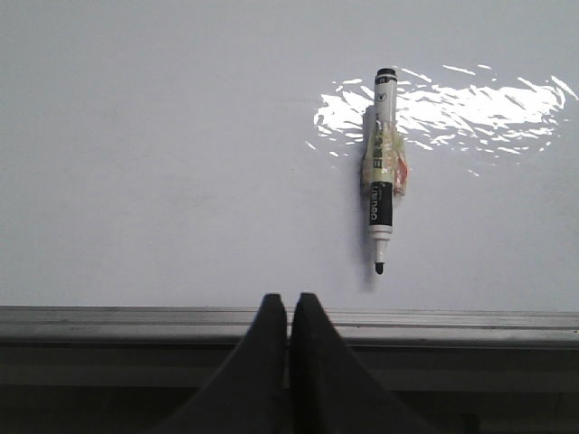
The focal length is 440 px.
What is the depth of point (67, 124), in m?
0.318
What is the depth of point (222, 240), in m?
0.296
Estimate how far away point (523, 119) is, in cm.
32.8
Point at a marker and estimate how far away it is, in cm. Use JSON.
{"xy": [383, 155], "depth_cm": 28.7}
